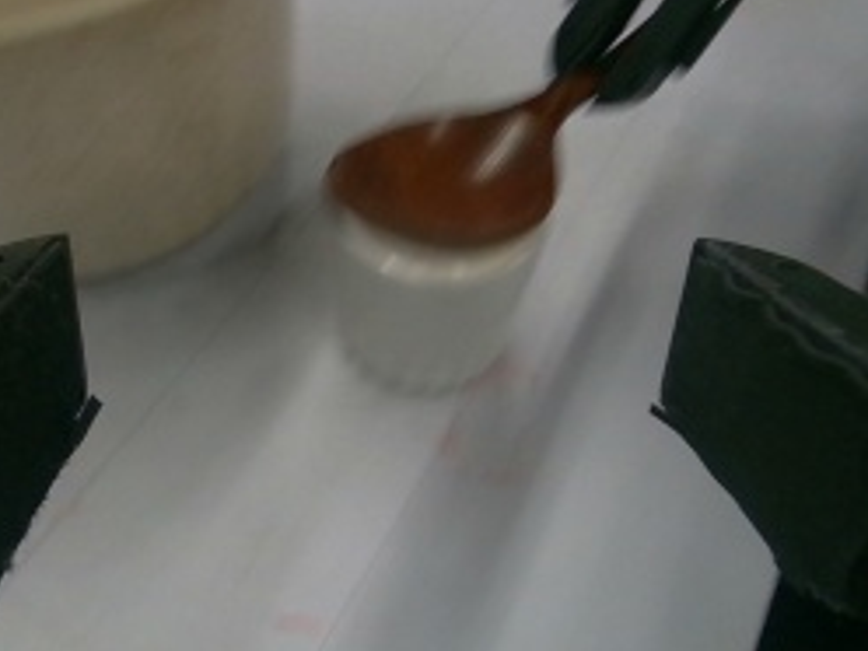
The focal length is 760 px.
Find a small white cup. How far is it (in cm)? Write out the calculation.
Pixel: (425, 306)
Edge pixels: (340, 297), (511, 313)
Span in the image = √((511 - 340)² + (313 - 297)²) = 172 px
Physical span ≈ 5.3 cm
Distance = focal length · physical span / span in the image = 760 · 5.3 / 172 = 23.4 cm
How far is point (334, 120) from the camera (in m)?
0.34
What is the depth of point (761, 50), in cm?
36.6
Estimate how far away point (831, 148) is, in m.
0.33
